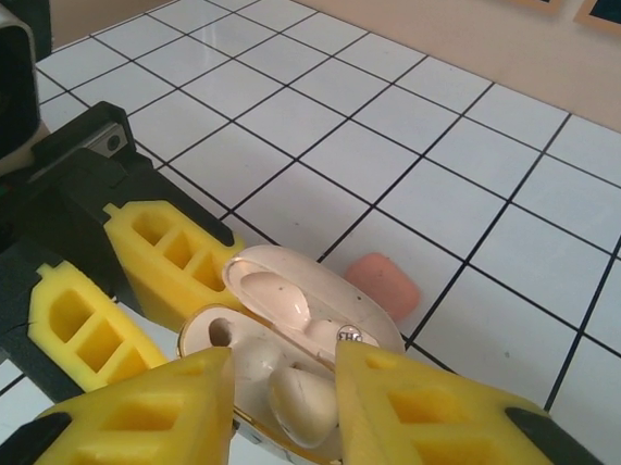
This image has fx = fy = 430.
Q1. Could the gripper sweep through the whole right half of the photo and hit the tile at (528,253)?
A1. Yes.

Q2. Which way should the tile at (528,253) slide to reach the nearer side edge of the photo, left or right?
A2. Right.

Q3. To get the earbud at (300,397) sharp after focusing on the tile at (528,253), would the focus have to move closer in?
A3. Yes.

